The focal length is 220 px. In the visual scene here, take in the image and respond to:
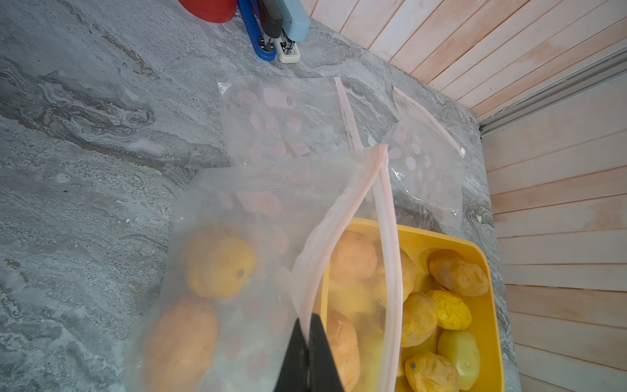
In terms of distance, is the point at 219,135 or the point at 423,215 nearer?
the point at 219,135

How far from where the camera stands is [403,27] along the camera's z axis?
0.444 meters

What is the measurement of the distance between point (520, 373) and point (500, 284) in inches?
8.50

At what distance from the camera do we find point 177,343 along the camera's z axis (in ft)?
0.681

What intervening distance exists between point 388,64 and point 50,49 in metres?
0.556

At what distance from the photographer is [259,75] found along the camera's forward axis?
0.347 metres

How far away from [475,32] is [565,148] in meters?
0.352

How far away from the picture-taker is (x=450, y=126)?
574mm

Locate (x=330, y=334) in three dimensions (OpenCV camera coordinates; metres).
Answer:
(0.017, 0.093, 0.163)

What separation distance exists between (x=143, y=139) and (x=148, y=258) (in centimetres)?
13.0

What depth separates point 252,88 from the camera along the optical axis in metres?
0.338

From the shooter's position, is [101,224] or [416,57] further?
[416,57]

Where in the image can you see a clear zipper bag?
(258,217)

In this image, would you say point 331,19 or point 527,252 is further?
point 527,252

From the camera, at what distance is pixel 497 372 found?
0.347 m

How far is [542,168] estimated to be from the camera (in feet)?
1.826

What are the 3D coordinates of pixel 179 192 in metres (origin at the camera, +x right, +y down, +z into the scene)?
(-0.155, -0.009, 0.266)

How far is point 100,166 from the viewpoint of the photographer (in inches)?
9.36
